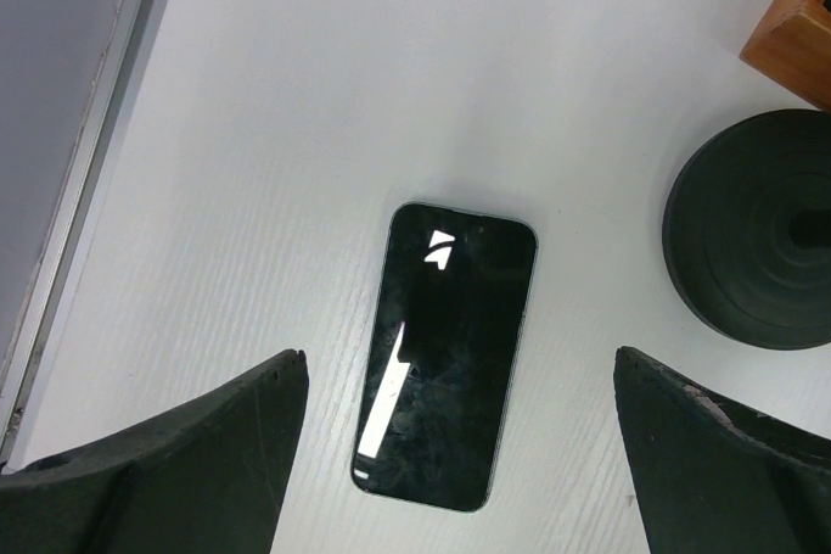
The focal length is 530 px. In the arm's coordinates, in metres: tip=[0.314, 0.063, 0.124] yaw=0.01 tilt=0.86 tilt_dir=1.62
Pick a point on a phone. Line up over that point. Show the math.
Phone: at (443, 353)
Where the gripper would land: (471, 327)
Gap right in the picture ≈ -0.013 m
Gap up in the picture ≈ -0.013 m
Picture right, in the arm's axes = (cos(yaw), sin(yaw)) = (cos(0.01), sin(0.01)) = (1.000, 0.010)
Picture up, in the arm's axes = (-sin(yaw), cos(yaw)) = (-0.010, 1.000)
Move = gap right × picture right + gap up × picture up = -0.013 × (1.000, 0.010) + (-0.013) × (-0.010, 1.000) = (-0.013, -0.013) m
New position = tip + move = (0.314, 0.063) + (-0.013, -0.013) = (0.301, 0.050) m
Distance to move = √((-0.013)² + (-0.013)²) = 0.018 m
Lined up to begin with (within 0.02 m)? 0.018 < 0.02, so yes
